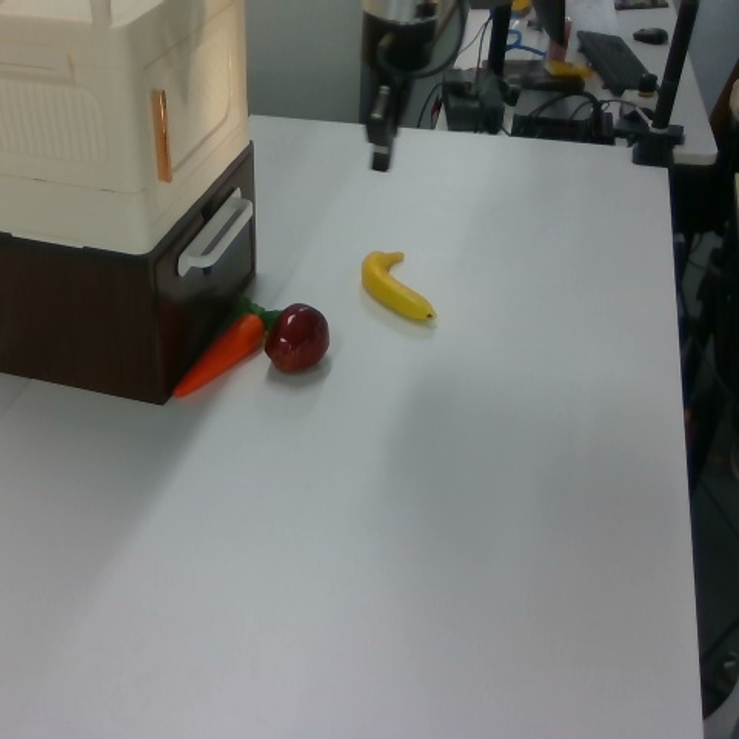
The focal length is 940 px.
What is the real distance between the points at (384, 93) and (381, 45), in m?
0.05
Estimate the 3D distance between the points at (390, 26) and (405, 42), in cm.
2.6
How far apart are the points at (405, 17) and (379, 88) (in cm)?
8.2
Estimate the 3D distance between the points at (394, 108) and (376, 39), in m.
0.08
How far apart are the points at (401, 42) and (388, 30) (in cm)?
1.8
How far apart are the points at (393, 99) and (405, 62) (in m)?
0.04
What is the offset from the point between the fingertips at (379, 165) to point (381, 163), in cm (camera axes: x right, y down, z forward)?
-0.1, 0.2, -1.7
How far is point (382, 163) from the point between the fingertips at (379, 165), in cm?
1.8
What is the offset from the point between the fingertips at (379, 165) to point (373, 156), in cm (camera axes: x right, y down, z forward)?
-1.0, -0.6, -2.0
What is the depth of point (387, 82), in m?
0.99
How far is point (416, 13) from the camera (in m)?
0.94
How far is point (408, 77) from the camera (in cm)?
102.8
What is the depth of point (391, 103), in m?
1.01
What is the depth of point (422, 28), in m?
0.96
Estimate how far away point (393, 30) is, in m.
0.98
